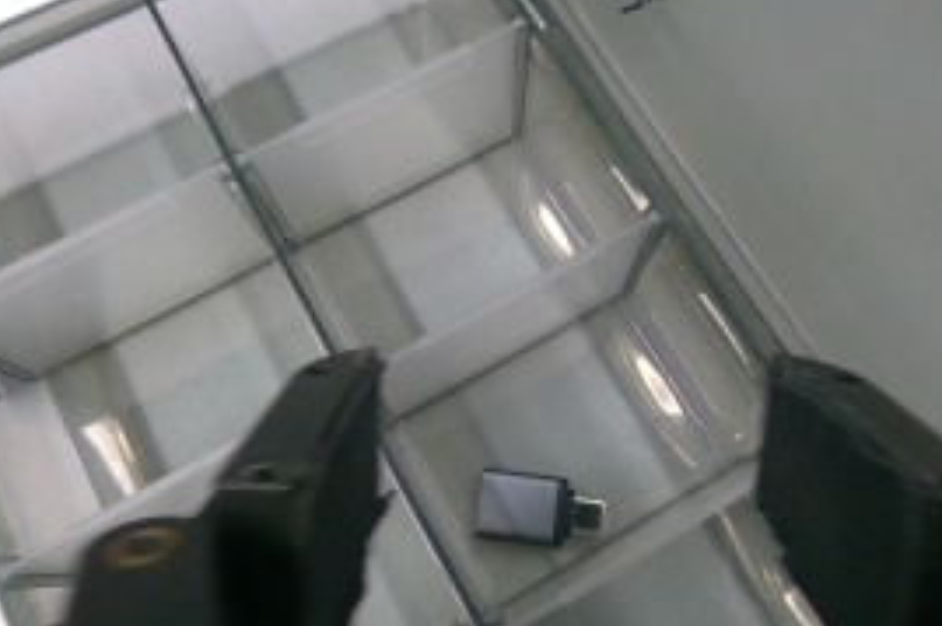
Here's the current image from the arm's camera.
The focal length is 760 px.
- real length of the small grey USB adapter at (530, 508) (inches): 1
